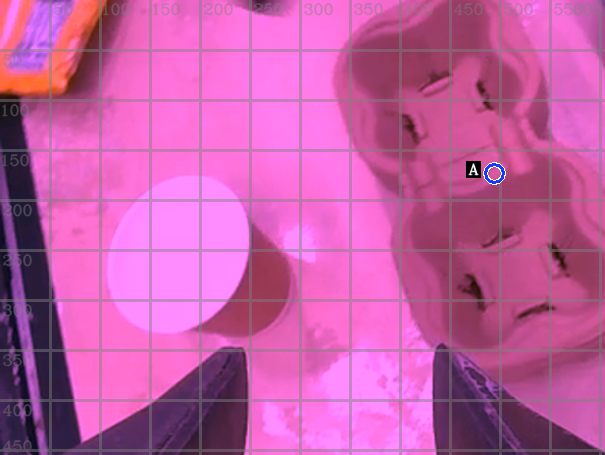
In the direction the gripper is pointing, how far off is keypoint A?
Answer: 186 millimetres
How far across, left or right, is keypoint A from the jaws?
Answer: Right: 75 millimetres
